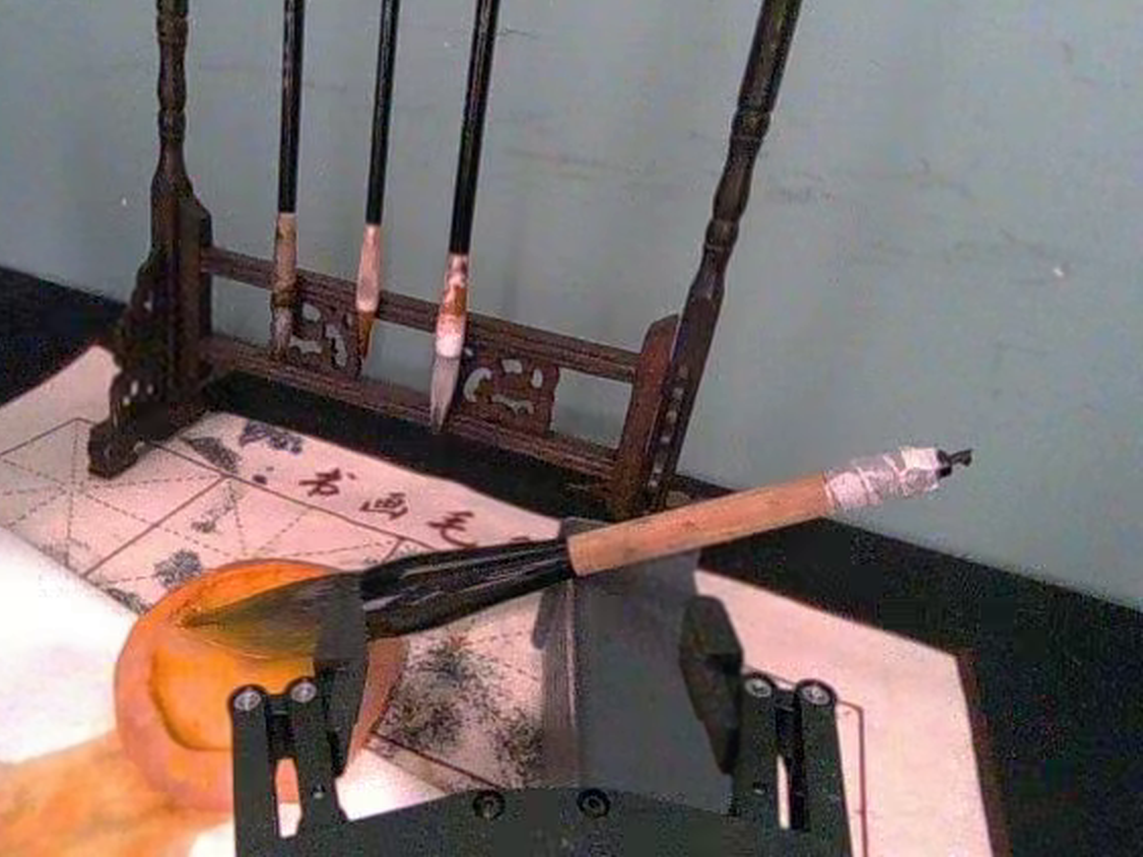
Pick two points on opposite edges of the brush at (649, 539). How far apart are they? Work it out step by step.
Actual size ≈ 24.6 cm
Edges: (212, 640), (950, 471)
Apparent size = √((950 − 212)² + (640 − 471)²) = 757 px
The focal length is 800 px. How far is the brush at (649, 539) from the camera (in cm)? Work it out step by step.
Distance from the camera = focal length × actual size / apparent size = 800 × 24.6 / 757 = 26.0 cm
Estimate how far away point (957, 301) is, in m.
0.38
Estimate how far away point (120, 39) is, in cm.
50.9
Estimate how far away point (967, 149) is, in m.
0.36
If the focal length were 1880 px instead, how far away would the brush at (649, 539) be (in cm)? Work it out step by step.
Distance from the camera = focal length × actual size / apparent size = 1880 × 24.6 / 757 = 61.1 cm
